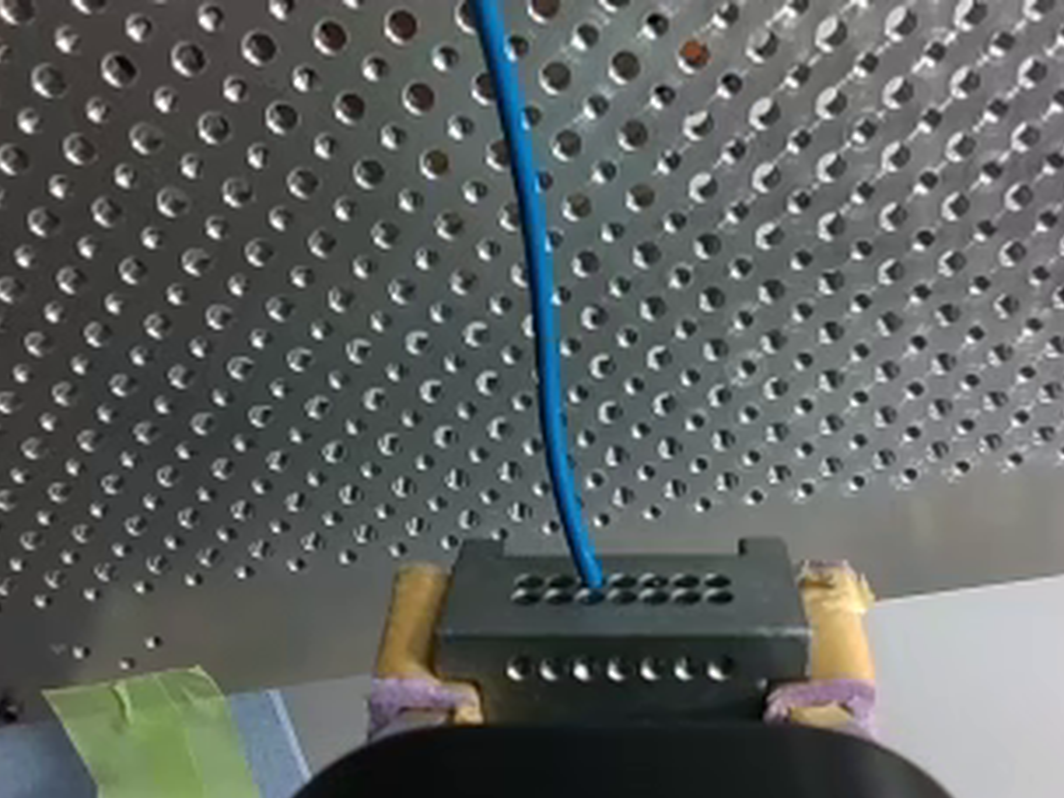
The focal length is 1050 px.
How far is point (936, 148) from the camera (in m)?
0.325
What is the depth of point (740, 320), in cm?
36.2
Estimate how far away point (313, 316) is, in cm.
34.5
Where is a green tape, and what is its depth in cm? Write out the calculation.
Location: (148, 726)
Edge pixels: (91, 775), (243, 749)
Span in pixels = sqrt((243 - 91)**2 + (775 - 749)**2) = 154 px
Real span ~ 7.0 cm
Depth = focal length * real span / span in pixels = 1050 * 7.0 / 154 = 47.7 cm
